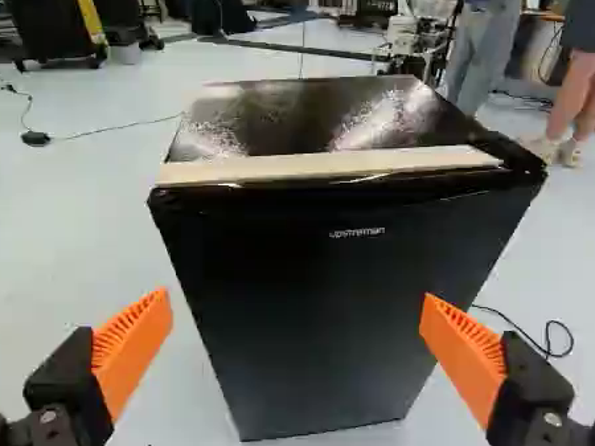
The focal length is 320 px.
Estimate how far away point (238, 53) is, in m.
4.280
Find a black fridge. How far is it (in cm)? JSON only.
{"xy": [328, 338], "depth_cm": 55.4}
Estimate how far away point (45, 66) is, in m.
3.849
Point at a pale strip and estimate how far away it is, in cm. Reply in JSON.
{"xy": [328, 164], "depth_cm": 39.4}
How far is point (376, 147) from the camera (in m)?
0.428
